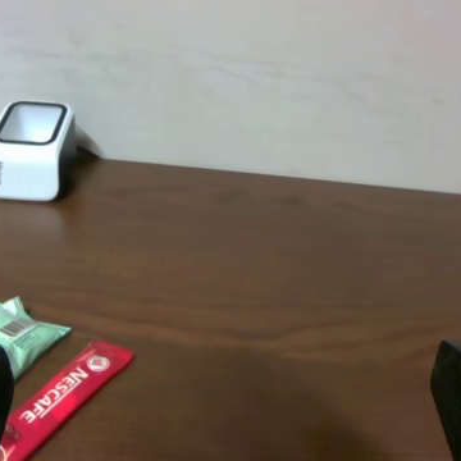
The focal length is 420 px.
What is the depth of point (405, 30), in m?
0.495
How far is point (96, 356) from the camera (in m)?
0.295
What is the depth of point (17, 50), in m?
0.537
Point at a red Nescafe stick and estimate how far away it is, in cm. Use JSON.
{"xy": [104, 359], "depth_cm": 29.5}
